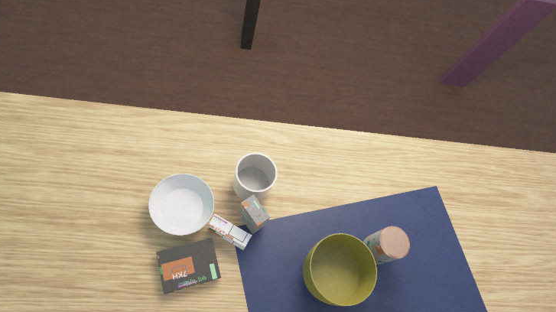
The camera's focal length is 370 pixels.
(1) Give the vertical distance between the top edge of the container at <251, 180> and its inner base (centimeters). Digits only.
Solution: 8.3
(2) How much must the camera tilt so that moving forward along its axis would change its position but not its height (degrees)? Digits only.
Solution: 64
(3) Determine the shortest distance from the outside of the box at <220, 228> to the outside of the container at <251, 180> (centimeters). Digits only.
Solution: 7.6
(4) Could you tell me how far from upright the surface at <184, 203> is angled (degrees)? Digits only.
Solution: 90
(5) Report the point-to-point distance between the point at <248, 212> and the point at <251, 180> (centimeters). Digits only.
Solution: 14.0
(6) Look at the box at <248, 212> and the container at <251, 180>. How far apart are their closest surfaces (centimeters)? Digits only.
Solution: 0.7
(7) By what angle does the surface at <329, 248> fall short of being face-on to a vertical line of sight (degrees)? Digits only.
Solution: 0
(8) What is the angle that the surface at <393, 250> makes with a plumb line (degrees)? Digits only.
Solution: 89
